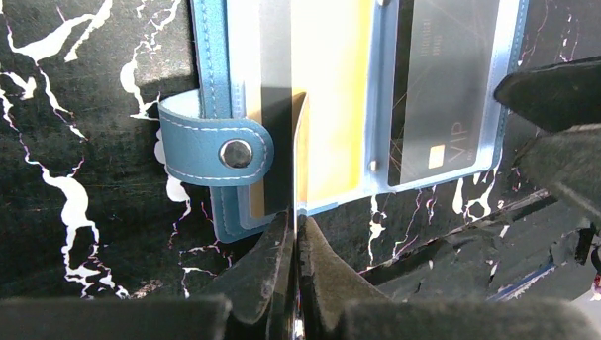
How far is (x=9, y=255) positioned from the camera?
13.1 cm

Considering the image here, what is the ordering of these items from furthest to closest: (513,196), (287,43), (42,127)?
(513,196) > (287,43) > (42,127)

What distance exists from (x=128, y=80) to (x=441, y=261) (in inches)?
8.41

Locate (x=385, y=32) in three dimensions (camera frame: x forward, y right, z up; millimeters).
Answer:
(167, 33, 54)

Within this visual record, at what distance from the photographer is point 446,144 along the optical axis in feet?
0.675

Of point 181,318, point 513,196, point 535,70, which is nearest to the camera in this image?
point 181,318

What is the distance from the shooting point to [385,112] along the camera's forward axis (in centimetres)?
18.1

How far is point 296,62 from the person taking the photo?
15.3 cm

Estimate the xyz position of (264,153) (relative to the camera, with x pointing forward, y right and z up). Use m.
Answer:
(0.129, -0.011, 0.005)

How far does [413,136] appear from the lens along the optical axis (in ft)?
0.633

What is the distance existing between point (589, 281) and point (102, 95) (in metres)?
0.470

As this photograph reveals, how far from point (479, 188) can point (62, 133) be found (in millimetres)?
224

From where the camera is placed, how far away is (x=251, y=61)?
14.4cm

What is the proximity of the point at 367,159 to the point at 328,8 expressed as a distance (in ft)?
0.221

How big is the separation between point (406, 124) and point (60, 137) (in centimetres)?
13.4

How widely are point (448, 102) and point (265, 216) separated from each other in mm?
98

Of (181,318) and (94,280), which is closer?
(181,318)

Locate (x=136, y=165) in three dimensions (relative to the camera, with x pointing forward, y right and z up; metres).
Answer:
(0.143, -0.055, 0.002)

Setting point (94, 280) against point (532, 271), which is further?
point (532, 271)

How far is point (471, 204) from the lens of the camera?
0.852 feet

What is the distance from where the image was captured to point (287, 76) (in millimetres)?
153

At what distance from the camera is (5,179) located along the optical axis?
0.124m

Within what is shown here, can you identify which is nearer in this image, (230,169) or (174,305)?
(174,305)
